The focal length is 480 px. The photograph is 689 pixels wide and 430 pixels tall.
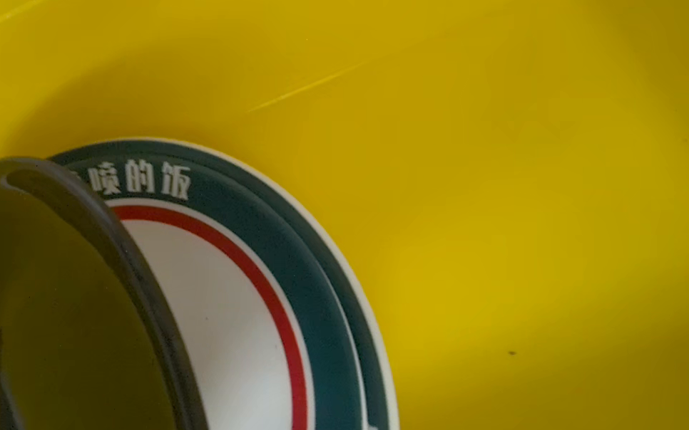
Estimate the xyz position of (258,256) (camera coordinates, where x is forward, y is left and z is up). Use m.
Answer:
(0.165, 0.031, -0.014)

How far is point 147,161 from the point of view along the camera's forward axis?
0.562ft

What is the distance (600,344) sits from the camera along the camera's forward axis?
0.634 feet

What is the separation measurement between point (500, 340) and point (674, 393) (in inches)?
2.06

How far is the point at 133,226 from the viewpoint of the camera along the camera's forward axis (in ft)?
0.560

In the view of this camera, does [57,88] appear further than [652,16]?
No

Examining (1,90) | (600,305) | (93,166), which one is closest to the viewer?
(1,90)

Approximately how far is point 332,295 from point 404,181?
66 mm

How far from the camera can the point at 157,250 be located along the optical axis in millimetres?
169

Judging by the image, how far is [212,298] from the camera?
0.165 metres

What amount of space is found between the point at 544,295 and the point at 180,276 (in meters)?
0.132

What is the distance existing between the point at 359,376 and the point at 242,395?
0.039 meters

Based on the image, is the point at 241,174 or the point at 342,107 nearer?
the point at 241,174

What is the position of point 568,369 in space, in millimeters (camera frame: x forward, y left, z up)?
(190, -73, -51)

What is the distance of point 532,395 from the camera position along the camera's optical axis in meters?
0.187

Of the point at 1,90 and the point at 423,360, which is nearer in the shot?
the point at 1,90

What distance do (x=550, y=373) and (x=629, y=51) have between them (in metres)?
0.120

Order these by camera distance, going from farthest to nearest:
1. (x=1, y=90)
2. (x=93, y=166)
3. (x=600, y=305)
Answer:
(x=600, y=305)
(x=93, y=166)
(x=1, y=90)

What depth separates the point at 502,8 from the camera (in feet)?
0.748

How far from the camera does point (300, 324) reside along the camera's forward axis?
0.159 metres

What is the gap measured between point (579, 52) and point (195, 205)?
0.539ft

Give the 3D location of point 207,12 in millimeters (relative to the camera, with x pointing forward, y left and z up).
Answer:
(155, 45, 62)

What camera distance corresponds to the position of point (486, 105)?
0.719ft
